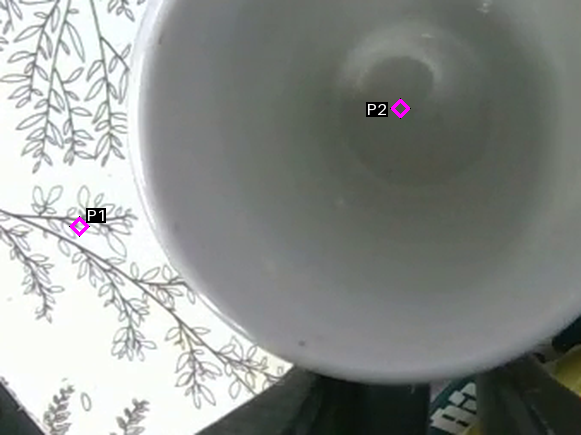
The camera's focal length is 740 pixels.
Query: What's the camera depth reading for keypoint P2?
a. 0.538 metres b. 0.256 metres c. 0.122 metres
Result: c
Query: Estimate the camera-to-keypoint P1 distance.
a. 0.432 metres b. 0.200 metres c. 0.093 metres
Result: b
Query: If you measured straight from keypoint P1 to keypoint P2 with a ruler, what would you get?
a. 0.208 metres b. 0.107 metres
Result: b
